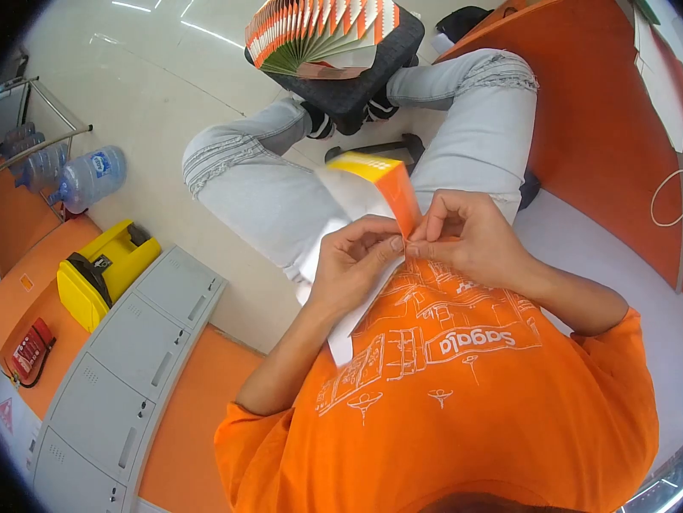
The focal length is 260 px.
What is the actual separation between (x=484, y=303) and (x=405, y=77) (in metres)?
0.567

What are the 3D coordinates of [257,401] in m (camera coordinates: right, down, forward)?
(-0.116, 0.194, 0.302)

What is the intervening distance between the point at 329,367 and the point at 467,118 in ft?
1.406

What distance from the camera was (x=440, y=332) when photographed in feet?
0.749

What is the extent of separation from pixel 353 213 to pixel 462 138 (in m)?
0.225

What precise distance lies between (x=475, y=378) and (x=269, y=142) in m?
0.508

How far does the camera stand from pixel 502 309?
22.8 centimetres

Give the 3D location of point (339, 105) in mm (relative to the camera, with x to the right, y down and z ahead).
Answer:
(-8, -297, 454)

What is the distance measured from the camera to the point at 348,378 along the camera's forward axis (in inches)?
8.90

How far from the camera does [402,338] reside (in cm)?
25.1

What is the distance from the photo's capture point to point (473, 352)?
193mm

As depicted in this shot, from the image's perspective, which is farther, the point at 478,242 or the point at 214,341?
the point at 214,341

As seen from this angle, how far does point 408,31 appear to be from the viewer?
34.9 centimetres

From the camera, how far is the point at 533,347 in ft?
0.574

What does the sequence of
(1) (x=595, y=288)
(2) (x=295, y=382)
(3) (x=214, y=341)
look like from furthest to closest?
1. (3) (x=214, y=341)
2. (2) (x=295, y=382)
3. (1) (x=595, y=288)

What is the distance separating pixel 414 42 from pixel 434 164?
265mm

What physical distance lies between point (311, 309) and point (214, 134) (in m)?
0.321

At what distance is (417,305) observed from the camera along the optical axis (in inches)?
10.86

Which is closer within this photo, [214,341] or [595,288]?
[595,288]

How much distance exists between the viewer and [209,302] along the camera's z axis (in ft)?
3.675

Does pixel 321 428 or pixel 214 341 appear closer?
pixel 321 428

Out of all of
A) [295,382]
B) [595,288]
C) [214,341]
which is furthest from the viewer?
[214,341]

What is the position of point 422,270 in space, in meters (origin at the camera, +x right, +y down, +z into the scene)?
(0.103, 0.018, 0.320)
